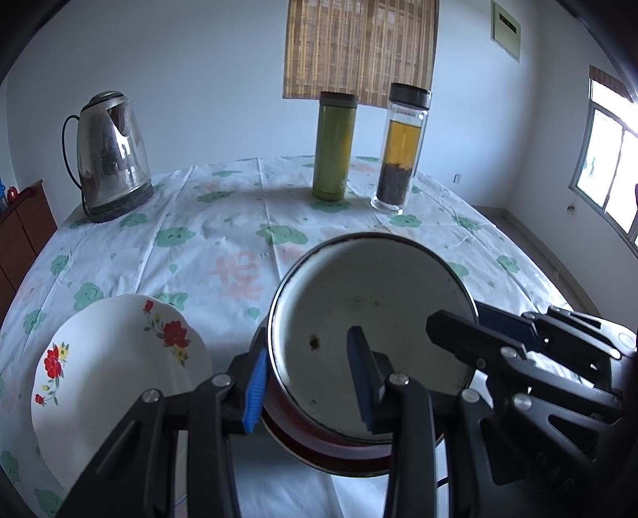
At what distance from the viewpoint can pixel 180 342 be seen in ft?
0.485

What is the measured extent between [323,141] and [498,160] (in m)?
2.836

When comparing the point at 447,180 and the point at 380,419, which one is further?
the point at 447,180

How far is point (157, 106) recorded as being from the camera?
1.070m

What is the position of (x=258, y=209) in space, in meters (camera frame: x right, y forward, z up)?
(-0.083, 0.364, 0.098)

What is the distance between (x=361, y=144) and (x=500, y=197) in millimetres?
2108

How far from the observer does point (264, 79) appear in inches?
46.44

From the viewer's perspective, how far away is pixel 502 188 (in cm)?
220.2

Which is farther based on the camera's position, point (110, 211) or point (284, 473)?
point (110, 211)

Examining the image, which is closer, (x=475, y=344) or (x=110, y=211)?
(x=475, y=344)

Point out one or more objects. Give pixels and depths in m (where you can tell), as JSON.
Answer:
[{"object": "flowered tablecloth", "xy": [223, 239], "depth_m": 0.299}, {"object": "steel kettle", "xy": [112, 159]}, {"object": "green flask", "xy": [334, 148], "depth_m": 0.349}, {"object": "white plate", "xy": [120, 359], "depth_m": 0.151}, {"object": "glass tea bottle", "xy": [403, 152]}, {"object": "white enamel bowl", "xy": [371, 319], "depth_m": 0.149}]

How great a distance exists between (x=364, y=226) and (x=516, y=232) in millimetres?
3156

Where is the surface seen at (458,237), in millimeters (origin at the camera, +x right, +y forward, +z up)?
(248, 357, 60)

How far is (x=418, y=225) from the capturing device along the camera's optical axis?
0.368m

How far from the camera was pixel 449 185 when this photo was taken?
6.787 ft

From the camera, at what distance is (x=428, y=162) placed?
1.863m

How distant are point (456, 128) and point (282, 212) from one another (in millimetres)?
2258

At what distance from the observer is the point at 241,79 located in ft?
3.750
